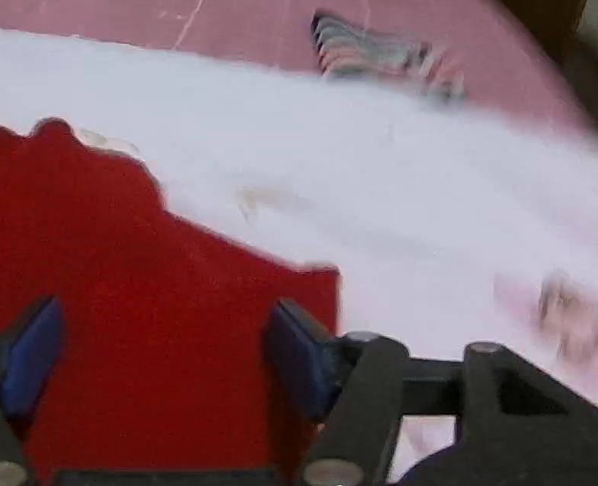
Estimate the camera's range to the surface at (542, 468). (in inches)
2.5

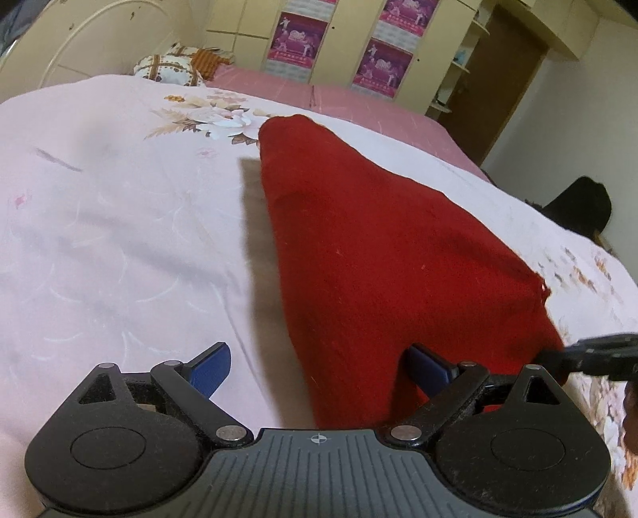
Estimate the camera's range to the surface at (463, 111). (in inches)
96.9

